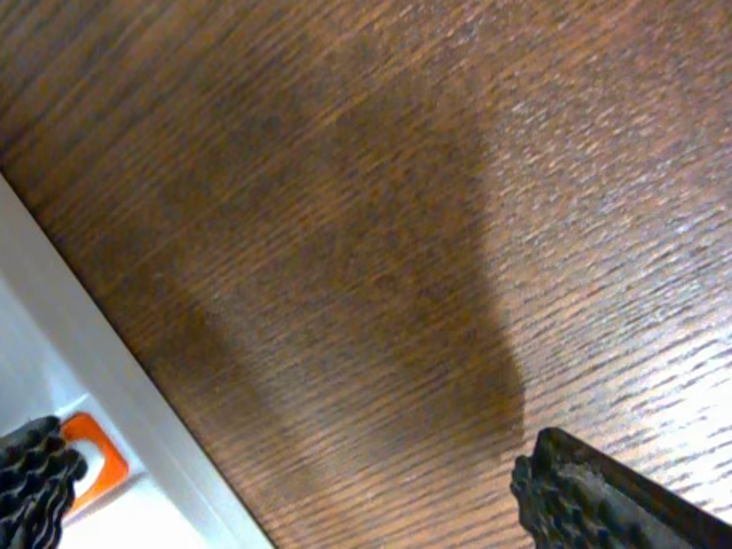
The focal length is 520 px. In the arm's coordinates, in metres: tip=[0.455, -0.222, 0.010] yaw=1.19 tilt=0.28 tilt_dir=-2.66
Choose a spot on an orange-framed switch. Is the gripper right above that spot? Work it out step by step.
Orange-framed switch: at (90, 451)
Spot straight below the gripper: (318, 403)
Gap right in the image ~ -0.040 m
Gap up in the image ~ -0.003 m
Image right, in the arm's axes = (cos(yaw), sin(yaw)) = (cos(1.19), sin(1.19)) = (0.372, 0.928)
Image up, in the arm's axes = (-sin(yaw), cos(yaw)) = (-0.928, 0.372)
Move = gap right * image right + gap up * image up = -0.040 * (0.372, 0.928) + (-0.003) * (-0.928, 0.372) = (-0.012, -0.038) m
New position = tip + move = (0.455, -0.222) + (-0.012, -0.038) = (0.443, -0.260) m
Length of the move = sqrt((-0.012)**2 + (-0.038)**2) = 0.040 m
Lined up (within 0.02 m)? 0.040 >= 0.02, so no
